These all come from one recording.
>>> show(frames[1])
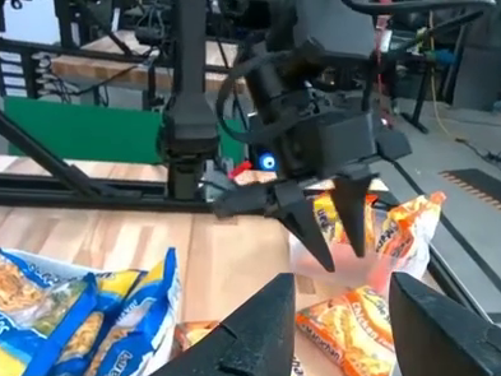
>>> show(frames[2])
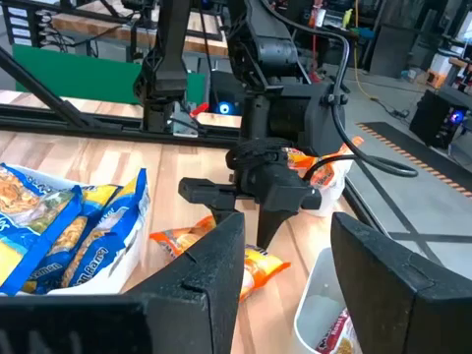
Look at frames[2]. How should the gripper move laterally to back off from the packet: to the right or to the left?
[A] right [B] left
[A] right
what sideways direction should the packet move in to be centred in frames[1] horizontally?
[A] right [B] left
[B] left
